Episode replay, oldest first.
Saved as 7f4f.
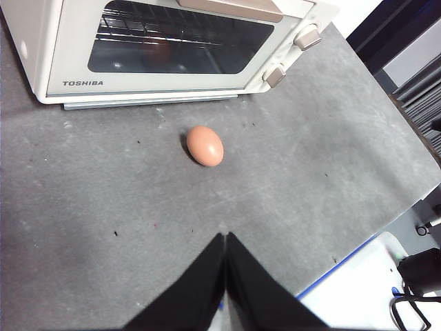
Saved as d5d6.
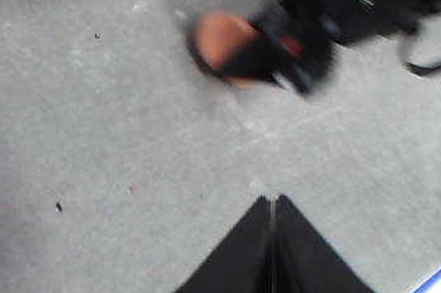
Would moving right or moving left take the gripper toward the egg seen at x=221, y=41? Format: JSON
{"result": "left"}
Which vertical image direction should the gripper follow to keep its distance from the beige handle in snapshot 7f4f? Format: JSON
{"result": "down"}
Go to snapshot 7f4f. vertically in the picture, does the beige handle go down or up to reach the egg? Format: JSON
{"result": "down"}
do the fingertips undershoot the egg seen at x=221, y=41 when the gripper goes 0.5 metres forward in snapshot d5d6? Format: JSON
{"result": false}
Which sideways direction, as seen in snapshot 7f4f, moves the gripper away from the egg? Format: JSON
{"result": "right"}
